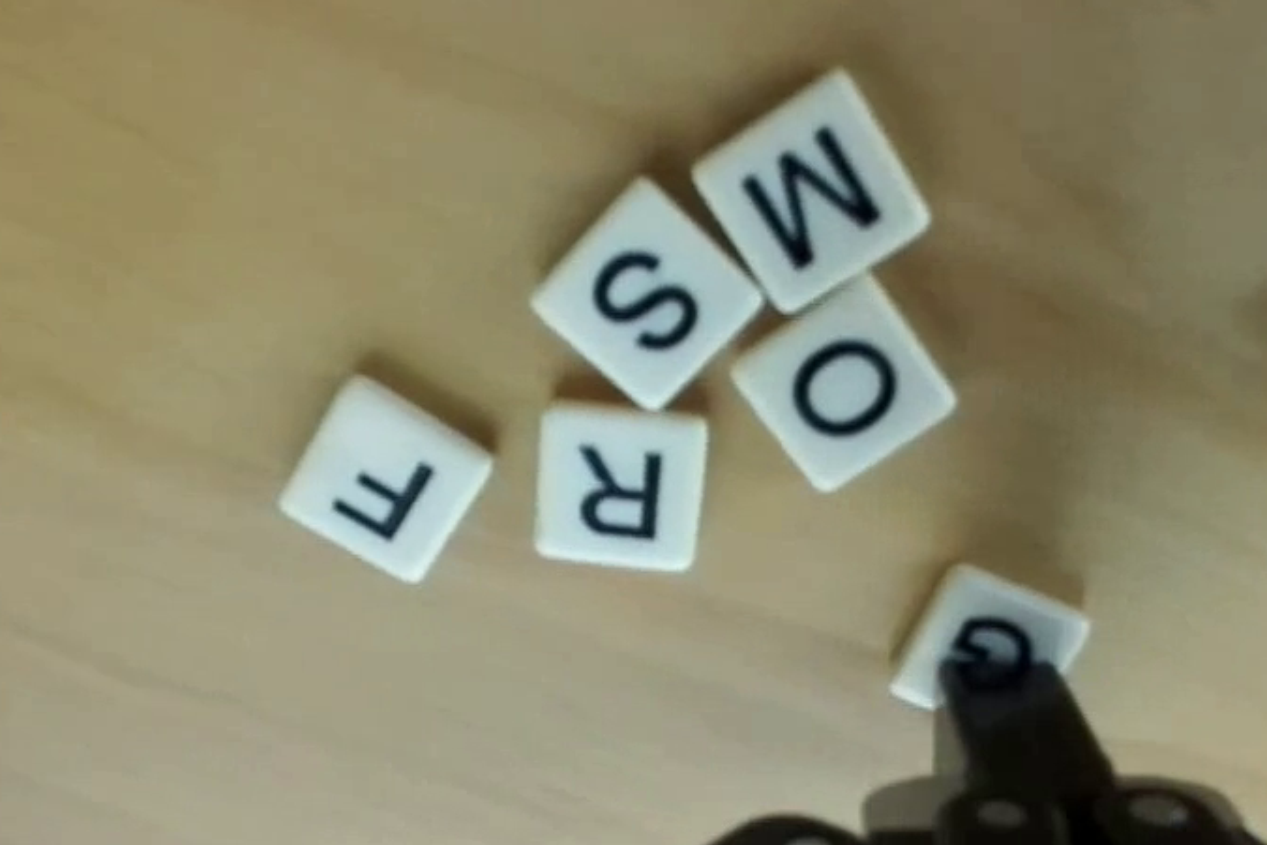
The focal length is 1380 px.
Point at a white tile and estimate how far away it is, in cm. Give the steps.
Pixel: (804, 186)
Opposite edges: (734, 246), (889, 144)
Apparent size = √((889 − 734)² + (246 − 144)²) = 186 px
True size ≈ 1.9 cm
Depth = focal length × true size ÷ apparent size = 1380 × 1.9 ÷ 186 = 14.1 cm
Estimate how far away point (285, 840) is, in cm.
18.5
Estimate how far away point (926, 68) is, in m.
0.139
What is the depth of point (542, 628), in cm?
16.9
